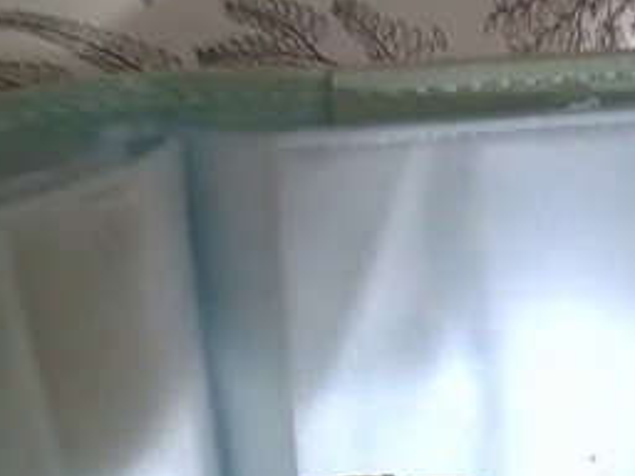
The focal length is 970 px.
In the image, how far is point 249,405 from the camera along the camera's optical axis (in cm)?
11.5

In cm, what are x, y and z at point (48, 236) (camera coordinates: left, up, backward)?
(2.6, 0.0, -9.8)

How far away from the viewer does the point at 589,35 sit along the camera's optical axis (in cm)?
15.5

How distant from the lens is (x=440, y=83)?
0.353ft

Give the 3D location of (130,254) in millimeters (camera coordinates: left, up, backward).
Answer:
(19, -2, -103)

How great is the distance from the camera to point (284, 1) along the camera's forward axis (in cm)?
11.7

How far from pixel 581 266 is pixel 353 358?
0.028 m

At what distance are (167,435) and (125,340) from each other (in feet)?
0.043

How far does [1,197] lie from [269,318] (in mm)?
32

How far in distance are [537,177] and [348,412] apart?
35 mm

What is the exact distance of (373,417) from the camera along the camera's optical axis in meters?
0.114

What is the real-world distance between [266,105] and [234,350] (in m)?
0.028

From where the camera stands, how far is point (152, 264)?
0.105m

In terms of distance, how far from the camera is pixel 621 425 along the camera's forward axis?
118 mm

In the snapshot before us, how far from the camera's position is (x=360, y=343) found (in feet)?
0.365

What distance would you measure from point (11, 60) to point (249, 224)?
30 millimetres

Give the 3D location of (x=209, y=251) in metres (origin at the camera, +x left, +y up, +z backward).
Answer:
(0.012, -0.001, -0.109)

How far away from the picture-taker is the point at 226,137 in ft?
0.346
